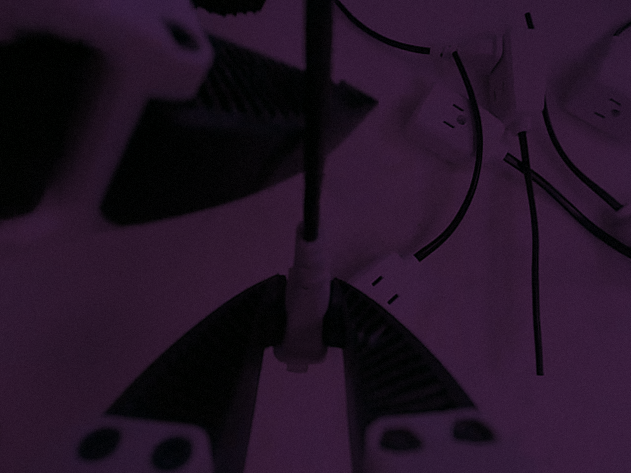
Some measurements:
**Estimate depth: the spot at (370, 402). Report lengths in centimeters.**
8.5 centimeters.

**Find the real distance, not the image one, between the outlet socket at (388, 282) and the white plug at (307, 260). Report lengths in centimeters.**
12.6 centimeters.

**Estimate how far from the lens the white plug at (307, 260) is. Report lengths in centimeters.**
11.3 centimeters.

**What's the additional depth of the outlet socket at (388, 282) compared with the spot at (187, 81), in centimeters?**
17.0 centimeters.

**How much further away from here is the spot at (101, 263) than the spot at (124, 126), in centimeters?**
17.2 centimeters.

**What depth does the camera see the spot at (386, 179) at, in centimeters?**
25.6 centimeters.

